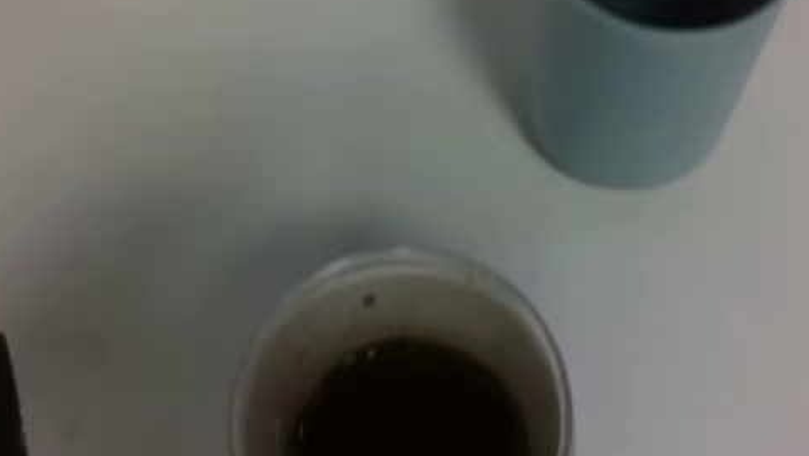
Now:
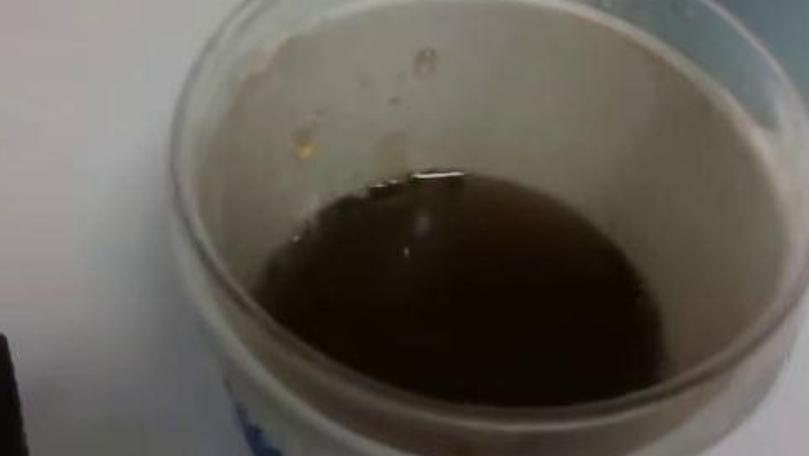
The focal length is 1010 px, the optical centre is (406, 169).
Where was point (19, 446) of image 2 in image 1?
on the gripper
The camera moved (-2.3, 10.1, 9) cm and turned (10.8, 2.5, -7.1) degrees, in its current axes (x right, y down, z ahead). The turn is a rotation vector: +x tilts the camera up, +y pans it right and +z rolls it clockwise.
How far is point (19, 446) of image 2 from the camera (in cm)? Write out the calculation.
In image 1: it moves with the camera, so can't triangulate
Estimated depth ≈ 12.0 cm
